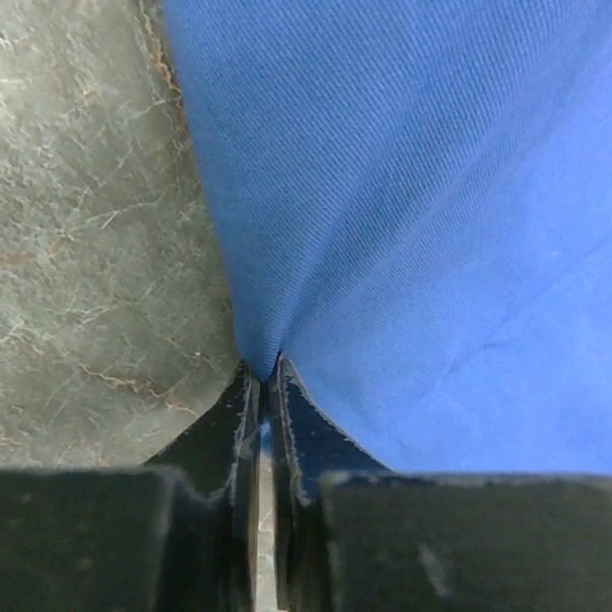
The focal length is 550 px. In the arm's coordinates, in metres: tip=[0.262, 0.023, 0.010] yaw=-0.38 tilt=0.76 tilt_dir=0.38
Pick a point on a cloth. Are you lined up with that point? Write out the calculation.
Cloth: pixel (504, 172)
Where the gripper would land if lowered straight down: (257, 365)
Error right in the picture ≈ 0.083 m
Error up in the picture ≈ 0.047 m
Picture right, in the arm's axes = (cos(yaw), sin(yaw)) = (cos(-0.38), sin(-0.38)) = (0.929, -0.371)
Picture up, in the arm's axes = (-sin(yaw), cos(yaw)) = (0.371, 0.929)
Move = error right * picture right + error up * picture up = 0.083 * (0.929, -0.371) + 0.047 * (0.371, 0.929) = (0.095, 0.013) m
Target = tip + move = (0.262, 0.023) + (0.095, 0.013) = (0.357, 0.036) m
Distance to move = sqrt(0.095^2 + 0.013^2) = 0.096 m
Lined up (within 0.02 m)? 0.096 >= 0.02, so no
